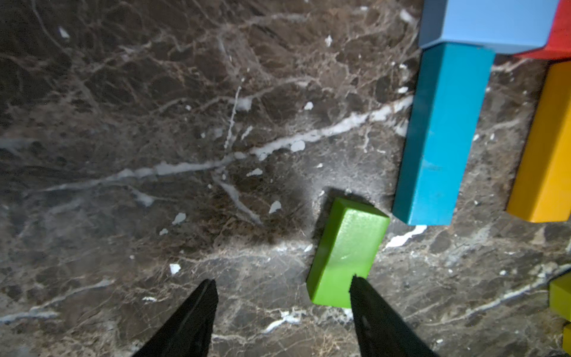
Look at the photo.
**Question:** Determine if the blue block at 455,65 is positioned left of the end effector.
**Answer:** Nope.

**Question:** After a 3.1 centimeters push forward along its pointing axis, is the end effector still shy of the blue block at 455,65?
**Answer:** Yep.

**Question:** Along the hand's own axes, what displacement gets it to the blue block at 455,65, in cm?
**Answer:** Move the gripper 8.6 centimeters right, 8.8 centimeters up and 4.8 centimeters forward.

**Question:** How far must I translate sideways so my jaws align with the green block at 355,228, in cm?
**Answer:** That's 4.2 centimeters right.

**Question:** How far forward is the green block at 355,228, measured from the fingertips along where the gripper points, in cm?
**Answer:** Still 2.5 centimeters.

